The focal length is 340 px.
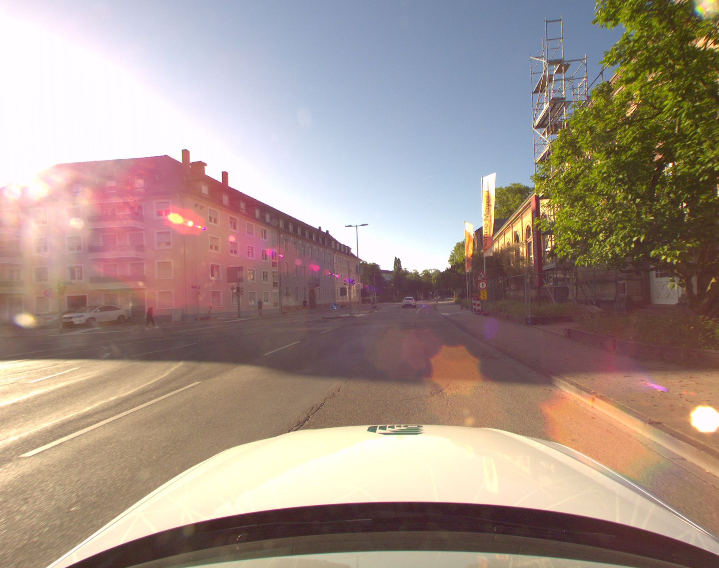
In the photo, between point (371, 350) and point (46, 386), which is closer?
point (46, 386)

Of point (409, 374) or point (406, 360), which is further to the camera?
point (406, 360)

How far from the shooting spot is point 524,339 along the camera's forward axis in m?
9.73

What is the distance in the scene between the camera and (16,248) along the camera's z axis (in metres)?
35.1

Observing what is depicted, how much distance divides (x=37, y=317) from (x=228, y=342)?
25.3m

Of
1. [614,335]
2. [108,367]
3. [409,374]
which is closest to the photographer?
[409,374]

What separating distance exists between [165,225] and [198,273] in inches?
194

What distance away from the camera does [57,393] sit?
638 cm

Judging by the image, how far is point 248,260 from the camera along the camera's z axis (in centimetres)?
4070

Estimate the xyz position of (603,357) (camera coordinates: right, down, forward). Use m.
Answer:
(5.06, 1.51, 6.52)

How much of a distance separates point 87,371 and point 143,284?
27.0m

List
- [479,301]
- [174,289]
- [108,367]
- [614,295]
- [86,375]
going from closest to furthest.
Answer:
[86,375]
[108,367]
[614,295]
[479,301]
[174,289]

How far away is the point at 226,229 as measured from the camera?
37158 millimetres

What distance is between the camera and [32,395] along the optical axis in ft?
21.1

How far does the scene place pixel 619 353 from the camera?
6791 millimetres

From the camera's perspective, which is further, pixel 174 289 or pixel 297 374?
pixel 174 289

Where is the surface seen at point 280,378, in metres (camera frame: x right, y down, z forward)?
(-1.48, 1.79, 6.63)

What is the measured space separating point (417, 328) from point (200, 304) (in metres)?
24.1

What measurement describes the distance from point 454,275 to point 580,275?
111 ft

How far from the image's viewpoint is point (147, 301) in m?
32.4

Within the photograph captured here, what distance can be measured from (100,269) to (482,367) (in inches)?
1459

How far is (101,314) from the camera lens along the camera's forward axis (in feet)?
97.1

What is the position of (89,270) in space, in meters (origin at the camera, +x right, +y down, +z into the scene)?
(-24.35, -1.13, 33.45)
